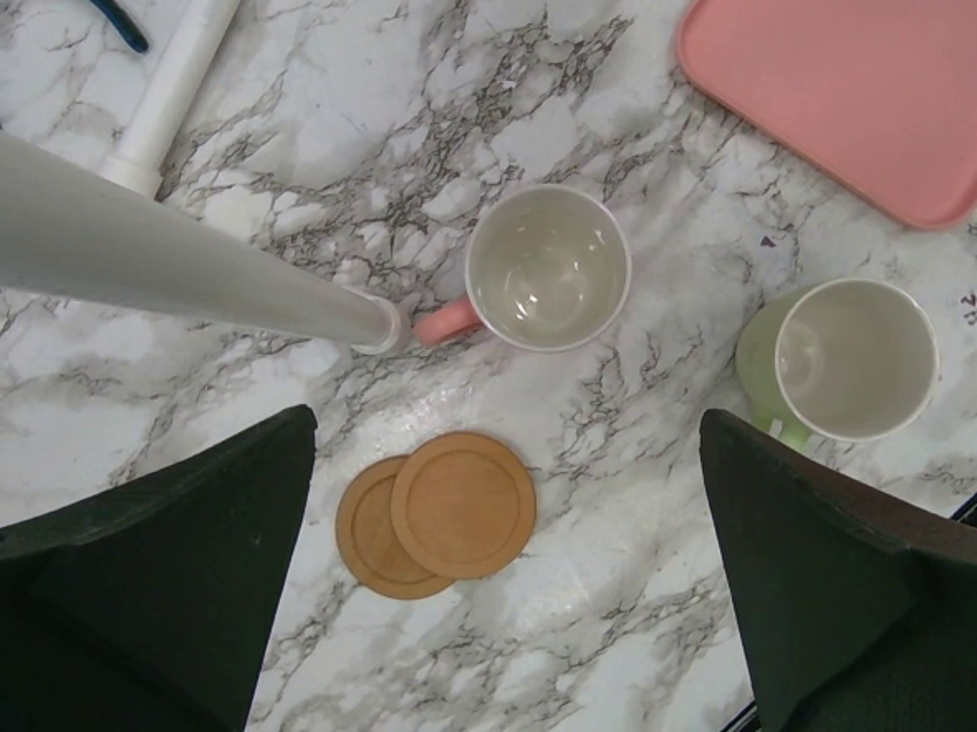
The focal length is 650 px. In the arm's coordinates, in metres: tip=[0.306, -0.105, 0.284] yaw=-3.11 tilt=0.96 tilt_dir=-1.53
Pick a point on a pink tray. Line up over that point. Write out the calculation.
Pink tray: pixel (896, 60)
Where the gripper would land: (532, 407)
Error right in the picture ≈ 0.238 m
Error up in the picture ≈ 0.224 m
Picture right, in the arm's axes = (cos(yaw), sin(yaw)) = (cos(-3.11), sin(-3.11)) = (-1.000, -0.032)
Picture up, in the arm's axes = (-sin(yaw), cos(yaw)) = (0.032, -1.000)
Move = error right * picture right + error up * picture up = 0.238 * (-1.000, -0.032) + 0.224 * (0.032, -1.000) = (-0.231, -0.232) m
New position = tip + move = (0.306, -0.105) + (-0.231, -0.232) = (0.075, -0.337) m
Distance to move = sqrt((-0.231)^2 + (-0.232)^2) = 0.327 m
Already lined up (within 0.02 m)? 0.327 >= 0.02, so no
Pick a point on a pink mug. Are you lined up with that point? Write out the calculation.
Pink mug: pixel (547, 264)
Where the gripper would land: (532, 407)
Error right in the picture ≈ 0.010 m
Error up in the picture ≈ 0.089 m
Picture right, in the arm's axes = (cos(yaw), sin(yaw)) = (cos(-3.11), sin(-3.11)) = (-1.000, -0.032)
Picture up, in the arm's axes = (-sin(yaw), cos(yaw)) = (0.032, -1.000)
Move = error right * picture right + error up * picture up = 0.010 * (-1.000, -0.032) + 0.089 * (0.032, -1.000) = (-0.007, -0.089) m
New position = tip + move = (0.306, -0.105) + (-0.007, -0.089) = (0.299, -0.194) m
Distance to move = sqrt((-0.007)^2 + (-0.089)^2) = 0.089 m
Lined up (within 0.02 m)? 0.089 >= 0.02, so no
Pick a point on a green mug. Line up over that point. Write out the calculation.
Green mug: pixel (837, 360)
Where the gripper would land: (532, 407)
Error right in the picture ≈ 0.186 m
Error up in the picture ≈ 0.028 m
Picture right, in the arm's axes = (cos(yaw), sin(yaw)) = (cos(-3.11), sin(-3.11)) = (-1.000, -0.032)
Picture up, in the arm's axes = (-sin(yaw), cos(yaw)) = (0.032, -1.000)
Move = error right * picture right + error up * picture up = 0.186 * (-1.000, -0.032) + 0.028 * (0.032, -1.000) = (-0.185, -0.034) m
New position = tip + move = (0.306, -0.105) + (-0.185, -0.034) = (0.121, -0.139) m
Distance to move = sqrt((-0.185)^2 + (-0.034)^2) = 0.188 m
Already lined up (within 0.02 m)? 0.188 >= 0.02, so no
